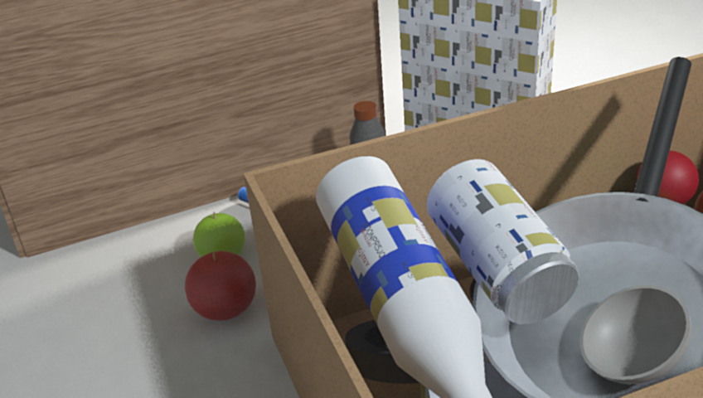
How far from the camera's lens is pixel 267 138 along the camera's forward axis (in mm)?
1180

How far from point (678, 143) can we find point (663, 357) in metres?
0.398

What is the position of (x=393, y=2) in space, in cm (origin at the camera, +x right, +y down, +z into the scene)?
(8.6, -40.3, 175.2)

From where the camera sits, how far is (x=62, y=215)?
111.3 centimetres

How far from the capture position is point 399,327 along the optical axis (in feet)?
2.192

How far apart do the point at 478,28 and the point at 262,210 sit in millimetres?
425

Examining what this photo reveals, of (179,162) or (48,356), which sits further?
(179,162)

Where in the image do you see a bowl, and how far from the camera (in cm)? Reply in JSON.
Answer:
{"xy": [636, 334], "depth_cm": 74.2}

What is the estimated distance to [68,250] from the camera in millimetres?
1128

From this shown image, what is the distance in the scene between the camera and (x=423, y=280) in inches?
26.78

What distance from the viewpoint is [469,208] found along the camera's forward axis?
745mm

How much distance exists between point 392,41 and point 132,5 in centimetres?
67.6

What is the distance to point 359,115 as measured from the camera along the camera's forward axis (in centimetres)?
110.3

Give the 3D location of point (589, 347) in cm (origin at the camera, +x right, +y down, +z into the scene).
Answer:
(20.7, 12.8, 73.9)

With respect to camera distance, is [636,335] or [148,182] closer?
[636,335]

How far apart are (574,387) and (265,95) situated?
0.596 metres

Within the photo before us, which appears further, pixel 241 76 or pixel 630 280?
pixel 241 76

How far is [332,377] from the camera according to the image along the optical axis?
2.199 ft
